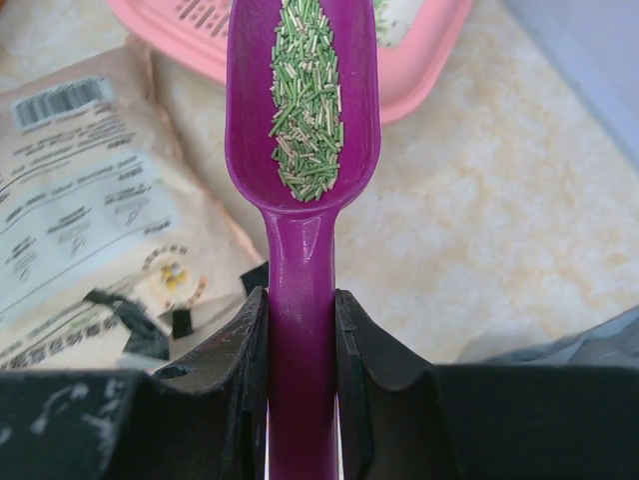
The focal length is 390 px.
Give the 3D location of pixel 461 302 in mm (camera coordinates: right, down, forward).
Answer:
(134, 56, 367)

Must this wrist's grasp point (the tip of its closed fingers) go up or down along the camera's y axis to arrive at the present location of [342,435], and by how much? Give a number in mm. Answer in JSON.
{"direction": "down", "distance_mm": 35}

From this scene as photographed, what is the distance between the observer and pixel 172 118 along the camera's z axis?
36.6 centimetres

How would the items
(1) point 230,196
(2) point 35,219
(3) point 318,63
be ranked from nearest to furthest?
(3) point 318,63 → (2) point 35,219 → (1) point 230,196

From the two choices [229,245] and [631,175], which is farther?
[631,175]

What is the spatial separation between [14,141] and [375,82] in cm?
28.3

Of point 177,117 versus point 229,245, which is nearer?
point 229,245

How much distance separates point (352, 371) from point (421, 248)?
0.991ft

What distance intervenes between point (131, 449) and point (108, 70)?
36.1 cm

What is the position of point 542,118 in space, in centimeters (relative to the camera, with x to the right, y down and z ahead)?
(23.2, -13.0, 40.3)

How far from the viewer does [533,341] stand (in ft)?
1.207

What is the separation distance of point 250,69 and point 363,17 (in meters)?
0.047

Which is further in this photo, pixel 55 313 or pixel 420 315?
pixel 420 315

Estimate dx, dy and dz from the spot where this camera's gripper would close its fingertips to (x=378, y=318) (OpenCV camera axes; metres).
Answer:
(0.058, 0.048, 0.209)

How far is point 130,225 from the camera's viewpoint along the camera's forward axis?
0.915ft

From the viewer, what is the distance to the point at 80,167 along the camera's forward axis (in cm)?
28.4

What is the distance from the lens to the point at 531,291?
1.230 ft

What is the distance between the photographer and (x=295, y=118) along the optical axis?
0.484 ft

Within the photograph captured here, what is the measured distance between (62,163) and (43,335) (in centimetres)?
13.0

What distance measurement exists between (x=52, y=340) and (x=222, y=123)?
0.752ft

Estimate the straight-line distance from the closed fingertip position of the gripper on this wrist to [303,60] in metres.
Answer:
0.090

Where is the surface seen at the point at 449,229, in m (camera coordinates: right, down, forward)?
(0.125, -0.013, 0.376)

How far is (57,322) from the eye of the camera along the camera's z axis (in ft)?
0.973

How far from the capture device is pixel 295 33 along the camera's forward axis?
0.494 ft

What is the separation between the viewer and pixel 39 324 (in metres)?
0.296

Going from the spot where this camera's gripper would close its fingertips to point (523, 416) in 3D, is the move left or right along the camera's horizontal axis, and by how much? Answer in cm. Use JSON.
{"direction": "right", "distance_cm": 2.1}

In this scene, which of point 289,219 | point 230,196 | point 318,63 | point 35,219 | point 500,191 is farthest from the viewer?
point 500,191
